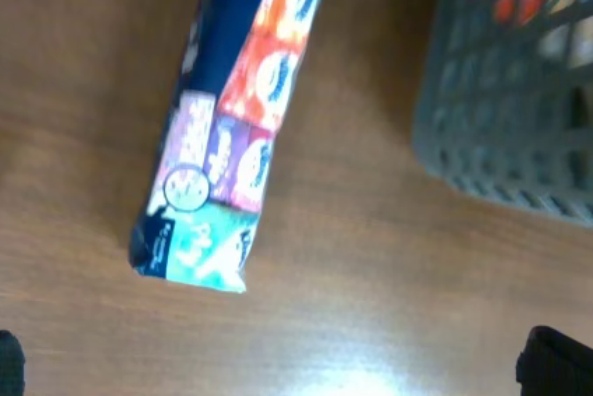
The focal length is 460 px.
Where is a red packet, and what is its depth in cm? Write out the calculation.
Position in the image: (260, 80)
Edge pixels: (247, 121), (276, 39)
Size in pixels = √((276 − 247)² + (121 − 39)²) = 87 px
Real size ≈ 5.3 cm
Depth = focal length × real size / size in pixels = 460 × 5.3 / 87 = 28.0 cm
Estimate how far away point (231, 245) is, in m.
0.274
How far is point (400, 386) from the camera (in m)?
0.414
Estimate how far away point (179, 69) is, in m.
0.313
